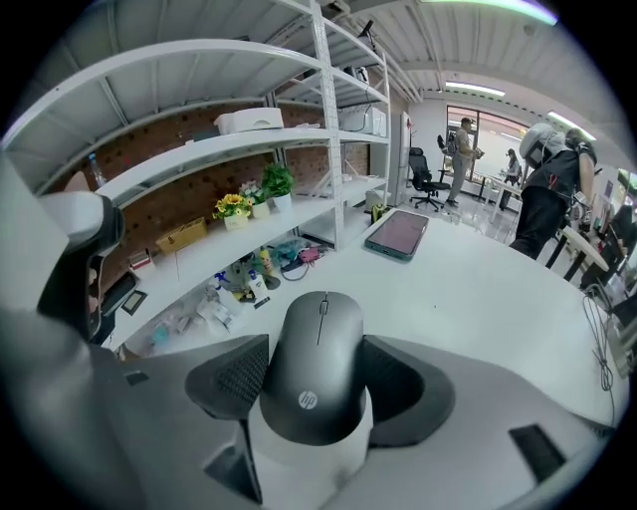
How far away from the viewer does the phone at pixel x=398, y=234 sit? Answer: About 24.0 centimetres from the camera.
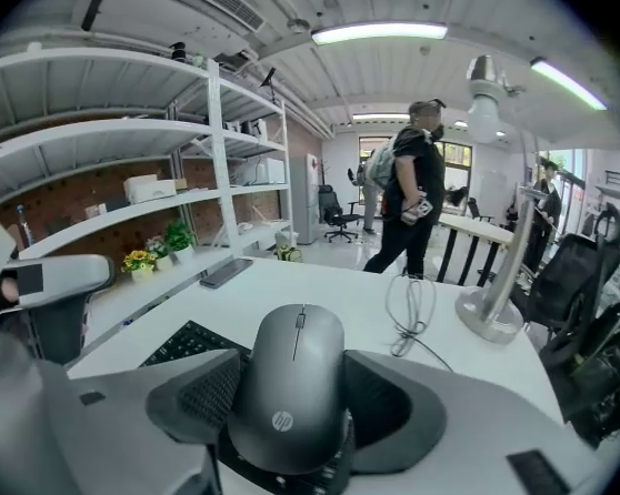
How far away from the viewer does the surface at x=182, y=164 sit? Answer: About 127.4 centimetres from the camera.
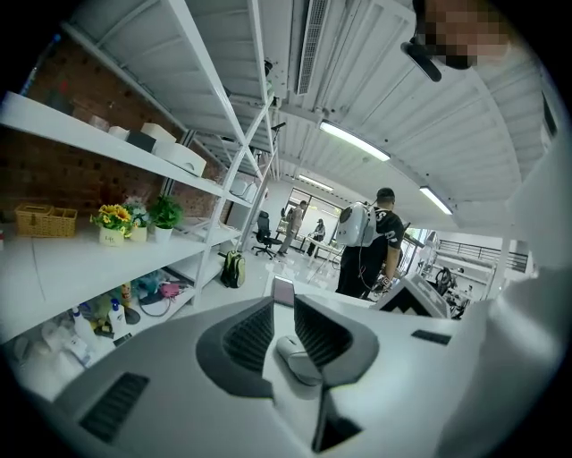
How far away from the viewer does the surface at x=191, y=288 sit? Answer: About 95.2 centimetres from the camera.
